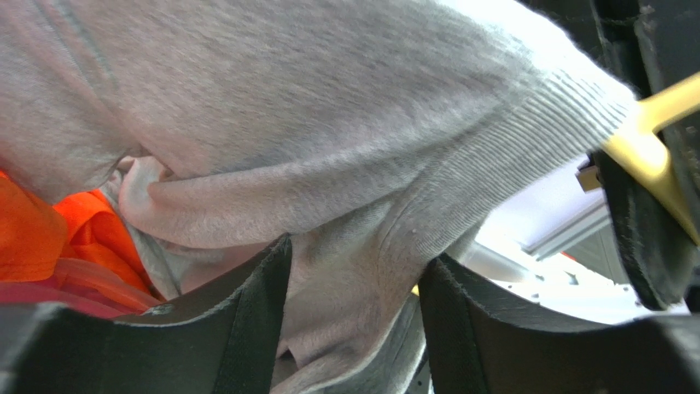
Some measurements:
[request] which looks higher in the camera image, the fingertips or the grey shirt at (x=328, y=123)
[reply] the grey shirt at (x=328, y=123)
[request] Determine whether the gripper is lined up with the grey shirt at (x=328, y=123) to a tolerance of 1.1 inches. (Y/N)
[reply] N
